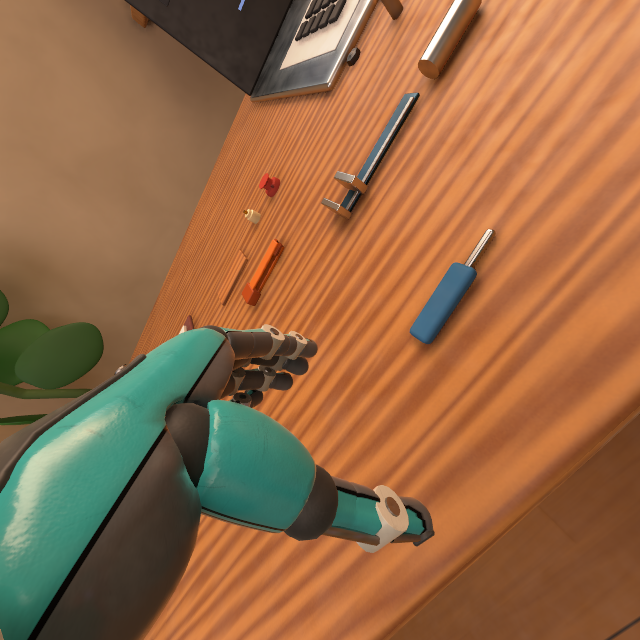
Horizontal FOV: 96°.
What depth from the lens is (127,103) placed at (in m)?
1.48

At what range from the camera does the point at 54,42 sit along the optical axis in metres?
1.28

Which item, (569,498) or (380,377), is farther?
(569,498)

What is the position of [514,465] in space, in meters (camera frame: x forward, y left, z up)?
(0.203, -0.139, -0.104)

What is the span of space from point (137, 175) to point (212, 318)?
146.5 centimetres

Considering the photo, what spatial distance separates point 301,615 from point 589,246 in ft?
1.43

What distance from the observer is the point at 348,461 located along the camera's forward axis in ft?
1.01

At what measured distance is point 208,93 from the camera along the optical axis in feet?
5.27

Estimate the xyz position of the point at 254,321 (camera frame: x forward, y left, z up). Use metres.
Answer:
(0.557, 0.128, -0.003)

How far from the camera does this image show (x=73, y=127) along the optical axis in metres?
1.44

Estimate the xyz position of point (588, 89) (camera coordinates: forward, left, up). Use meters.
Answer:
(0.231, -0.217, 0.186)

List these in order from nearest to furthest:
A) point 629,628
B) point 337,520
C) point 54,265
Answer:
point 337,520, point 629,628, point 54,265

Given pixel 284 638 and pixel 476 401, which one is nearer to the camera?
pixel 476 401

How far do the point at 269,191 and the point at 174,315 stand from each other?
0.63 m

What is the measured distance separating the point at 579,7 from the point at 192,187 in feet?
6.39

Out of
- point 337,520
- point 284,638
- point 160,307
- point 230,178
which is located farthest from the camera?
point 160,307

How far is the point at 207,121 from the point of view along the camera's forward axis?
5.471 ft

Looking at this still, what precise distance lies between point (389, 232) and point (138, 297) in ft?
7.01

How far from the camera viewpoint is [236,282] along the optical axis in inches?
26.55

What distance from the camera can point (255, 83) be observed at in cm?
95.0

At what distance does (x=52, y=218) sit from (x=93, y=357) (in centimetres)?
83.9

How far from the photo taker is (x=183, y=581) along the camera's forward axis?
500 millimetres

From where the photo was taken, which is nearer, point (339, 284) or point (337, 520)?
point (337, 520)
